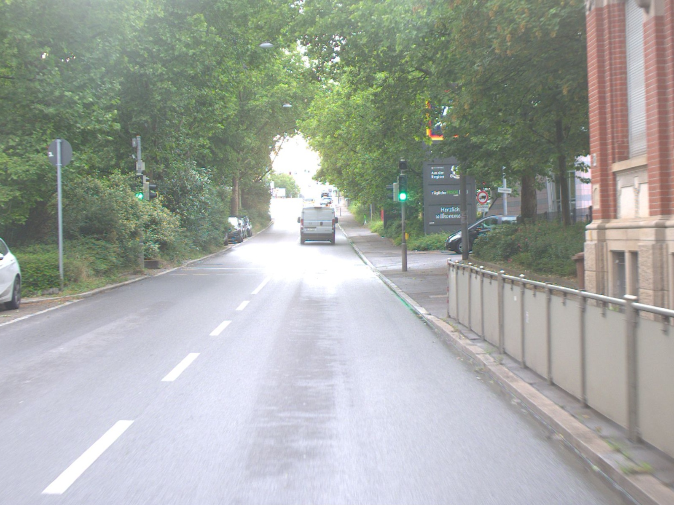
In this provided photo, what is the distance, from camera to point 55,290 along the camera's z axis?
29723 millimetres

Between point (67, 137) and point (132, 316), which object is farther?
point (67, 137)

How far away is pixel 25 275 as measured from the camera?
26.4 meters

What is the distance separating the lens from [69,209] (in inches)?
1316

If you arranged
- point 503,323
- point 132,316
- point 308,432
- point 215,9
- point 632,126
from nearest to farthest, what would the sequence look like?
point 308,432 < point 503,323 < point 632,126 < point 132,316 < point 215,9

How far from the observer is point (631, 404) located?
384 inches

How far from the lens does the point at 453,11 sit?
31944mm

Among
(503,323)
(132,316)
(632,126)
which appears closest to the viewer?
(503,323)

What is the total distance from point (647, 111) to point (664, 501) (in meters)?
14.0

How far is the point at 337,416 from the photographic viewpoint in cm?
1162

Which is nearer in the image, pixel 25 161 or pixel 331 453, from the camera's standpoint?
pixel 331 453

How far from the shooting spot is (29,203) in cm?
3063

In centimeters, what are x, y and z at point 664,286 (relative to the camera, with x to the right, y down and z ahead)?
(402, 41, 1773)

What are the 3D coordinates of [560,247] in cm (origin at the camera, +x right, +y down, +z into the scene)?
(559, -12, 3610)

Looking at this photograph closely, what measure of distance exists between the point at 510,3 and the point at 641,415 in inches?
701

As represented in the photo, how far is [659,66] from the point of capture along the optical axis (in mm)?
20146

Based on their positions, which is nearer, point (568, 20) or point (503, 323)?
point (503, 323)

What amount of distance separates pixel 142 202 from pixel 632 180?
69.1 feet

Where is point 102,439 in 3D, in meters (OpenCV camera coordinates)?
(-1.65, 1.31, 10.19)

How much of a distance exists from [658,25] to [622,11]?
3073mm

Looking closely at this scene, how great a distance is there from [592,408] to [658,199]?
9.09 meters

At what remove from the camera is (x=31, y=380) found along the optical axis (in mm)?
14177

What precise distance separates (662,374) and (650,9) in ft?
42.3
